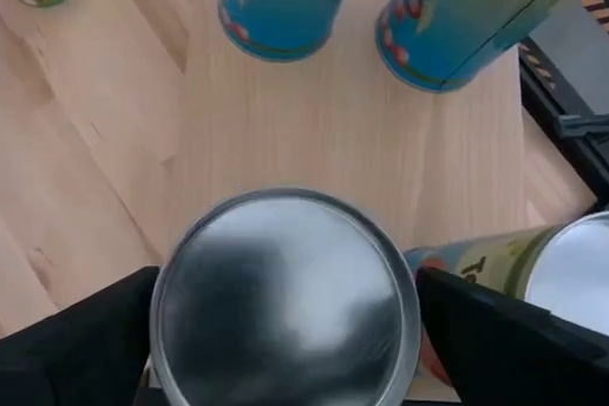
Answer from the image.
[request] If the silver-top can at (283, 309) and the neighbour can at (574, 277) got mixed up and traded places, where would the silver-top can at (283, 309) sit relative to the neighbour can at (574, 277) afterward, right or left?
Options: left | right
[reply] right
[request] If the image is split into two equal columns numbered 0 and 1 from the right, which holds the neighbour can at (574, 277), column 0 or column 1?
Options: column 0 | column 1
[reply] column 0
